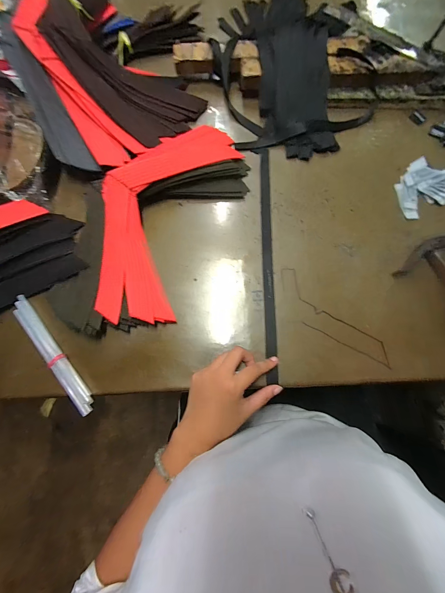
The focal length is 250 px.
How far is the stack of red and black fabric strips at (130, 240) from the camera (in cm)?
37.7
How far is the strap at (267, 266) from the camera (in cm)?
38.3
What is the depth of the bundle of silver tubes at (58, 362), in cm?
34.3
